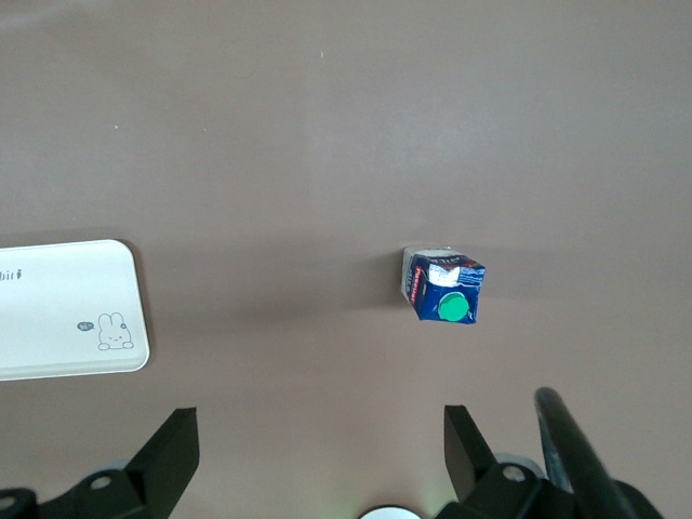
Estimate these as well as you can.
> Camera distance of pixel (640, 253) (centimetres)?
Approx. 64.5 cm.
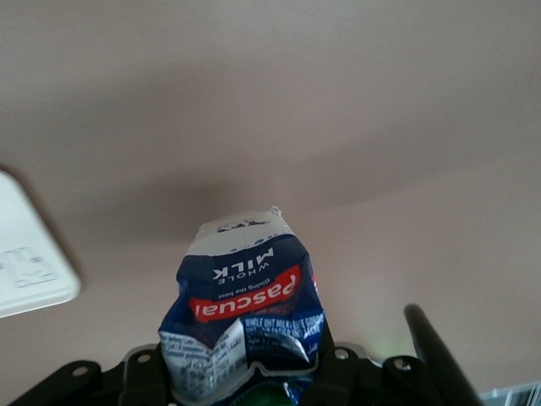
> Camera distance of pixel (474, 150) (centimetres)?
Approx. 45.3 cm.
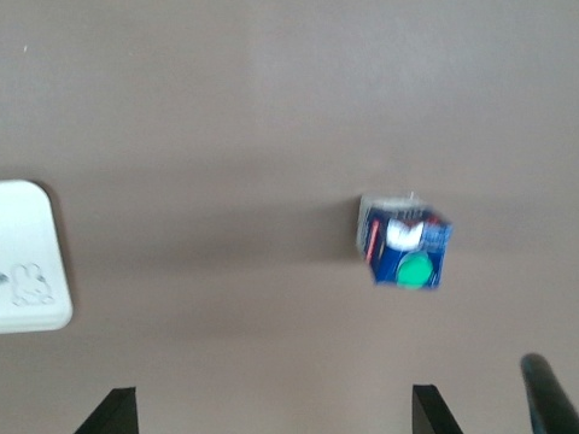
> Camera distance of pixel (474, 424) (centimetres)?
Approx. 70.6 cm.
